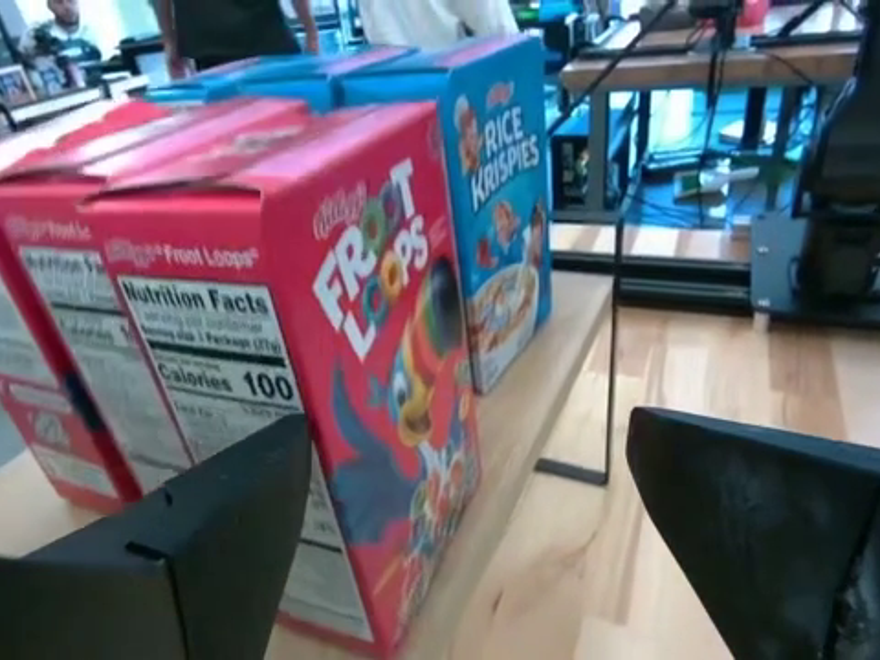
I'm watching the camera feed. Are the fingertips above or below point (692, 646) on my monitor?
above
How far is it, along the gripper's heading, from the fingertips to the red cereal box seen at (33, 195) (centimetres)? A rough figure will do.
approximately 3 cm
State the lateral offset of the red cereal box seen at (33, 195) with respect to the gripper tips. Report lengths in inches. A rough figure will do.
4 in to the left
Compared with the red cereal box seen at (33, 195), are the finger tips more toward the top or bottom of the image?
bottom
